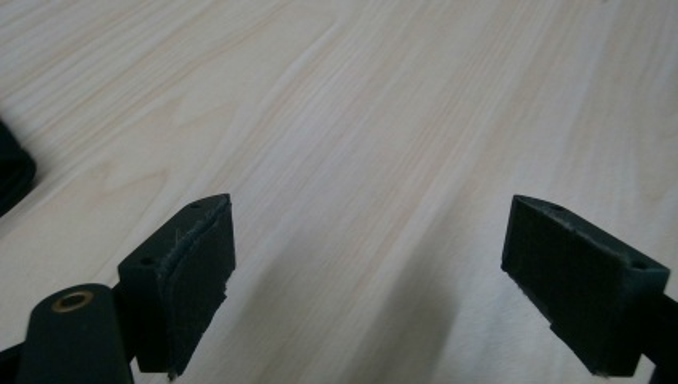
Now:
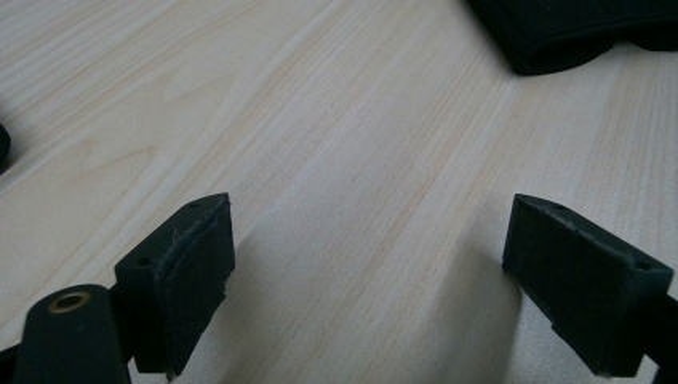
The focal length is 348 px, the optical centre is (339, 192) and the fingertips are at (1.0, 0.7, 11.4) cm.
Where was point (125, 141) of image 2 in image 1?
[140, 165]
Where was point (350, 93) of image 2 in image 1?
[345, 122]
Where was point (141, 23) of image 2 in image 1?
[148, 45]
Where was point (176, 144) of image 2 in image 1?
[187, 169]
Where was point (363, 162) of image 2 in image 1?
[355, 188]
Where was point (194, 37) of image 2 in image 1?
[199, 62]
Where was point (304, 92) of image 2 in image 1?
[303, 119]
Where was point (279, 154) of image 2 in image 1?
[280, 179]
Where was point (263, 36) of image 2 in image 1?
[264, 62]
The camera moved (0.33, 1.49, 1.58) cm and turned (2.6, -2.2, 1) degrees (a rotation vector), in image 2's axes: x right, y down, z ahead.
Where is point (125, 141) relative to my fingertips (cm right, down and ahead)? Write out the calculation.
In image 1: (140, 165)
Lens distortion: small
With the camera's turn undone = (140, 165) rotated by (-2.6, 2.2, -1) degrees = (157, 185)
Parallax in y = 185 - 141 = 44 px
Pixels from centre = 185 - 192 = -7 px
Depth = (focal length × move down - pixels from centre × move ahead) / parallax = (348 × 1.49 - (-7) × 1.58) / 44 = (518.52 - (-11.06)) / 44 = 529.58 / 44 = 12.0 cm
Right of the camera = (x - centre x) × depth / focal length = (125 - 339) × 12.0 / 348 = -7.4 cm
Down from the camera = (y - centre y) × depth / focal length = (141 - 192) × 12.0 / 348 = -1.8 cm
From the fingertips = (right, down, depth) - fingertips = (-7.4, -1.8, 12.0) - (1.0, 0.7, 11.4) = (-8.4, -2.5, 0.6) cm
Would the fingertips close on that exact spot? no
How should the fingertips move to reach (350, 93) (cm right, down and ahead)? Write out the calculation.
In image 1: (345, 122)
Lens distortion: small
With the camera's turn undone = (345, 122) rotated by (-2.6, 2.2, -1) degrees = (357, 138)
Parallax in y = 138 - 93 = 45 px
Pixels from centre = 138 - 192 = -54 px
Depth = (focal length × move down - pixels from centre × move ahead) / parallax = (348 × 1.49 - (-54) × 1.58) / 45 = (518.52 - (-85.32)) / 45 = 603.84 / 45 = 13.4 cm
Right of the camera = (x - centre x) × depth / focal length = (350 - 339) × 13.4 / 348 = 0.4 cm
Down from the camera = (y - centre y) × depth / focal length = (93 - 192) × 13.4 / 348 = -3.8 cm
From the fingertips = (right, down, depth) - fingertips = (0.4, -3.8, 13.4) - (1.0, 0.7, 11.4) = (-0.6, -4.5, 2.0) cm
Would the fingertips close on that exact spot? no
